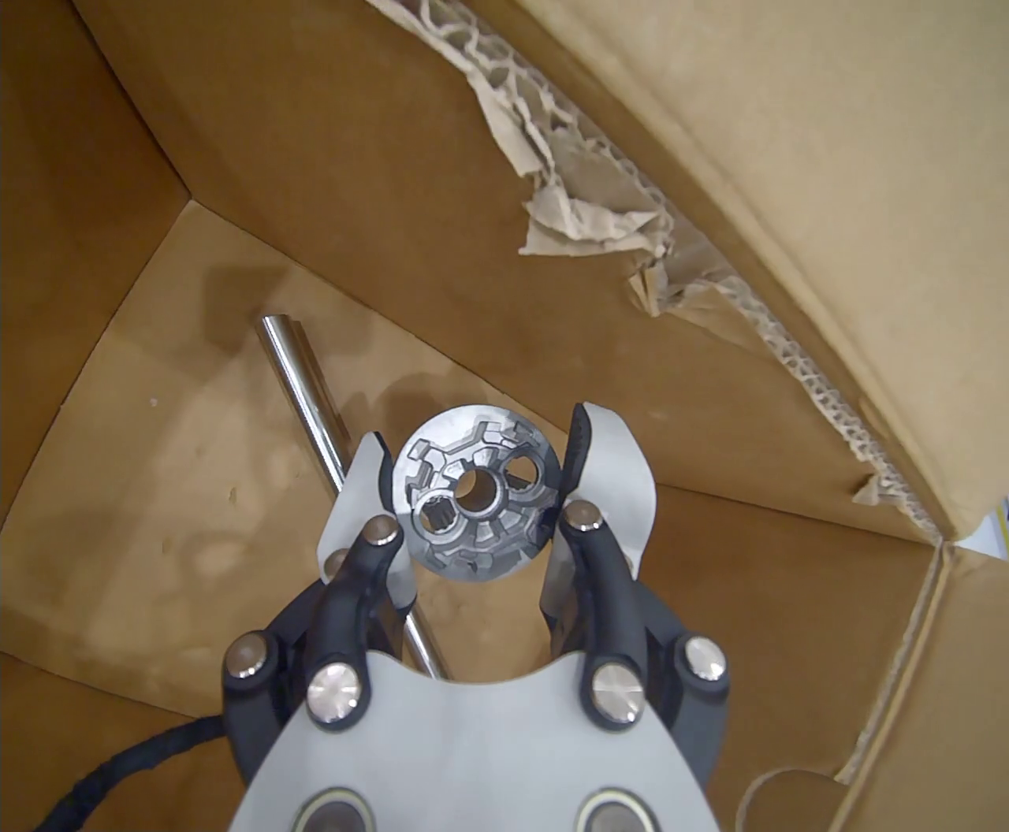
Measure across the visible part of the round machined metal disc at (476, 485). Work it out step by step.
Real span ≈ 5.0 cm
Edges: (476, 405), (476, 581)
Span in the image = 581 - 405 = 176 px
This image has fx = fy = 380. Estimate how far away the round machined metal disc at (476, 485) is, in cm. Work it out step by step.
Distance = focal length * real span / span in the image = 380 * 5.0 / 176 = 10.8 cm
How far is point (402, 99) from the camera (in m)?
0.063
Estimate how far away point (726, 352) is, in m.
0.089
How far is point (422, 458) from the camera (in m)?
0.109
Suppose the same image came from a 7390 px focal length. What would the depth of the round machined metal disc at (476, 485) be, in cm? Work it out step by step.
Distance = focal length * real span / span in the image = 7390 * 5.0 / 176 = 209.9 cm
